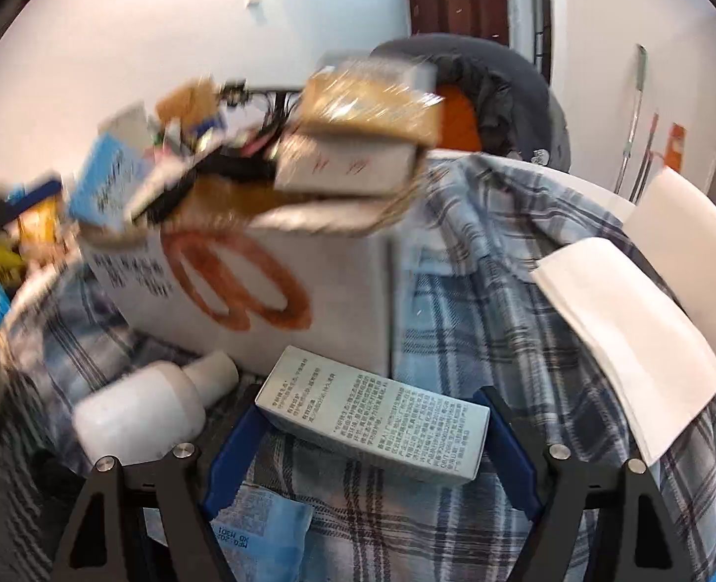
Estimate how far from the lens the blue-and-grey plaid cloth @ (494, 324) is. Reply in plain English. The depth is 6.2 in.
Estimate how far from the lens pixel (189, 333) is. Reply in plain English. The depth is 6.2 in.
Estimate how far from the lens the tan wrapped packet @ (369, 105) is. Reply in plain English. The depth is 3.8 in.
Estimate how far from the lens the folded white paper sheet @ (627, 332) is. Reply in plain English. The depth is 4.4 in.
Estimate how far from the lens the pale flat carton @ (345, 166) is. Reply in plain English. The depth is 4.5 in.
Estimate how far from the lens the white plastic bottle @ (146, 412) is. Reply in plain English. The depth is 3.6 in.
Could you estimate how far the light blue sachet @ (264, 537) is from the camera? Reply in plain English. Depth: 3.1 in.
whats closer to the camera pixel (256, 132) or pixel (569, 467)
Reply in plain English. The nearer one is pixel (569, 467).
